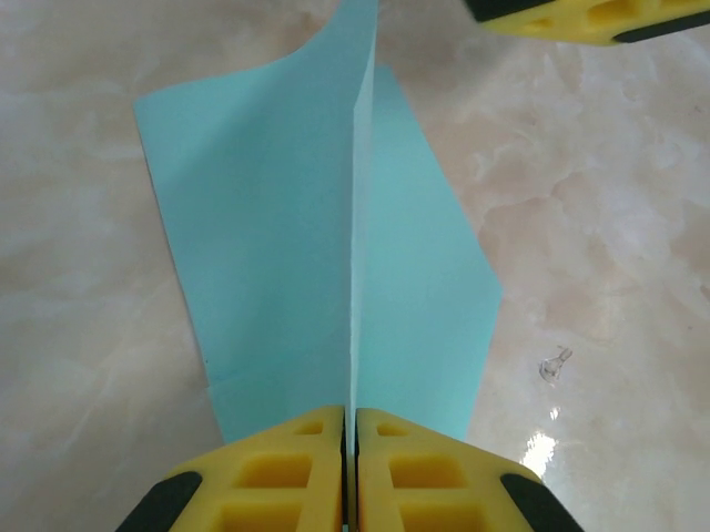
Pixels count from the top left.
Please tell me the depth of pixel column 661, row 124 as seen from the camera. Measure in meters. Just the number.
0.187
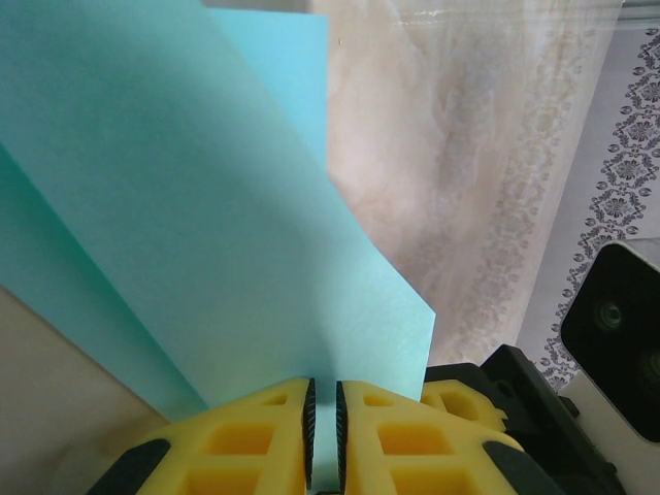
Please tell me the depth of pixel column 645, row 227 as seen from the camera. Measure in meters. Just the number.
0.604
